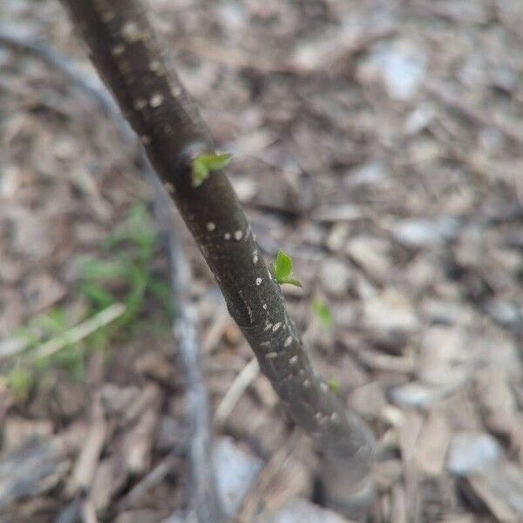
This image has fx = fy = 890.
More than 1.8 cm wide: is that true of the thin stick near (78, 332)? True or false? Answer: false
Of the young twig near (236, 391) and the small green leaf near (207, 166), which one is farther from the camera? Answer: the young twig
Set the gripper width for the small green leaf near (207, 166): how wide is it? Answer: 0.6 cm
